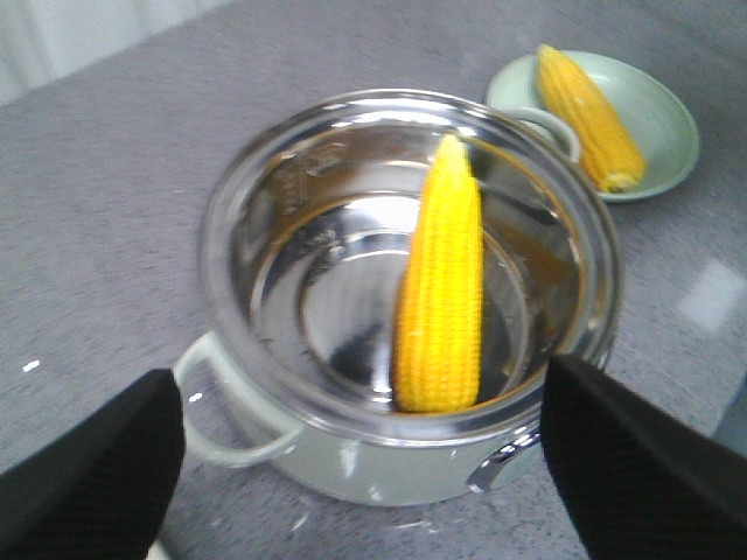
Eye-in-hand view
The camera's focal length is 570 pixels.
the corn at 613,162 separation from fingertips (cm) = 43.8
approach-axis distance from the jaw tips to the sage-green lidless pot (cm) = 29.8
L/R offset from the gripper to the sage-green lidless pot (cm; use signs: + is left) = +3.0
